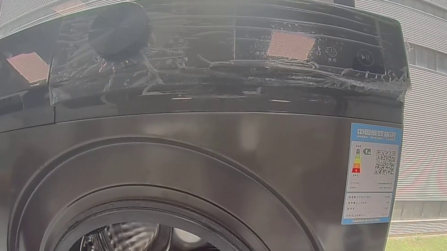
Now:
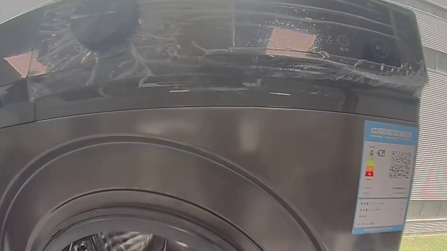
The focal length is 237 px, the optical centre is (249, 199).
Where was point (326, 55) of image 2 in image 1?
[315, 65]
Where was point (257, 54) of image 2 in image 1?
[254, 66]
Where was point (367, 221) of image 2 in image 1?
[355, 213]
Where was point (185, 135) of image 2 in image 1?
[192, 136]
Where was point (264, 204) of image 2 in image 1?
[261, 198]
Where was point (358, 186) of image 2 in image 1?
[346, 181]
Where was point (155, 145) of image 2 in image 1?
[165, 145]
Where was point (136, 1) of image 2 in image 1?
[147, 16]
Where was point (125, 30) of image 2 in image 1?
[139, 43]
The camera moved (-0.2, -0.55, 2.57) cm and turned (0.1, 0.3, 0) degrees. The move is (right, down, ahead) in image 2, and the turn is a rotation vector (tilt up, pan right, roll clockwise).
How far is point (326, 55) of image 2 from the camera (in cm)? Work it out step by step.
In image 1: (315, 65)
Lens distortion: too large to triangulate
Depth by eye ≈ 16.0 cm
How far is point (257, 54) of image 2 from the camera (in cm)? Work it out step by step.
In image 1: (254, 66)
Lens distortion: too large to triangulate
Depth by eye ≈ 15.5 cm
